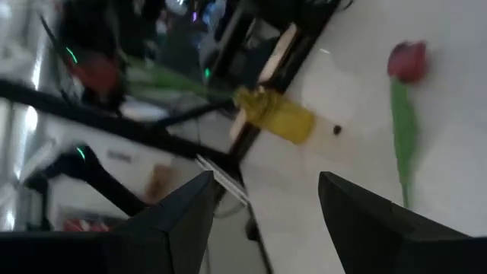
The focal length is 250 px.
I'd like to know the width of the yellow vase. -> 55 millimeters, roughly.
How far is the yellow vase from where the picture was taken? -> 363 millimeters from the camera.
